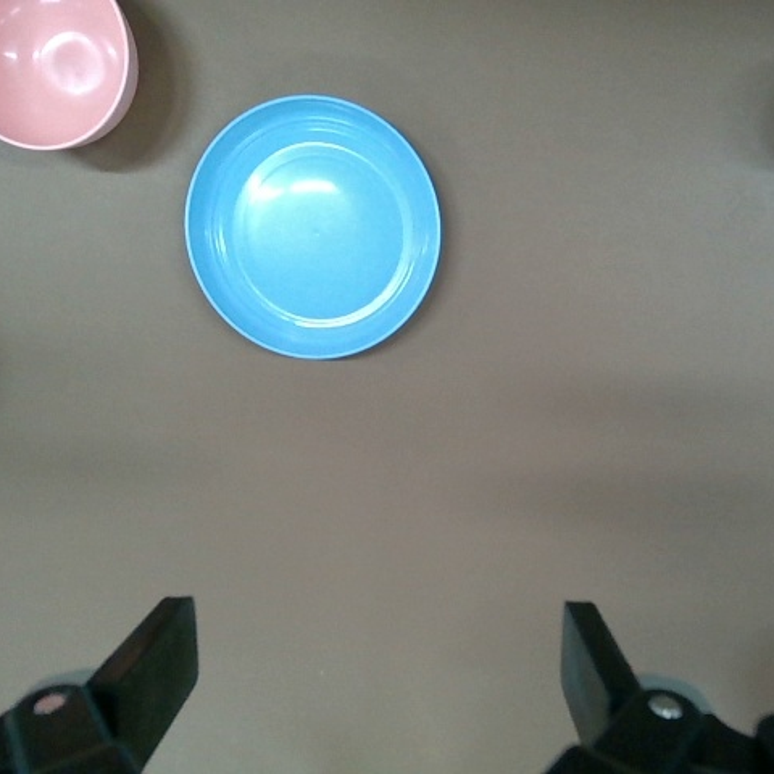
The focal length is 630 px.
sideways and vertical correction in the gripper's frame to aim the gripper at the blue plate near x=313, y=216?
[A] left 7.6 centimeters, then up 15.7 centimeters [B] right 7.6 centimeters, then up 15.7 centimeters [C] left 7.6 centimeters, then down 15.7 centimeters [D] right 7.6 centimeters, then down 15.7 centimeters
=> A
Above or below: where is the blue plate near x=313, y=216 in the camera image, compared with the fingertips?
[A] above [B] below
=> A
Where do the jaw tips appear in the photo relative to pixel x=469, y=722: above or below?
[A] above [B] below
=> A
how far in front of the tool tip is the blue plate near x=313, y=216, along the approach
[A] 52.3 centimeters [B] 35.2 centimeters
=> B
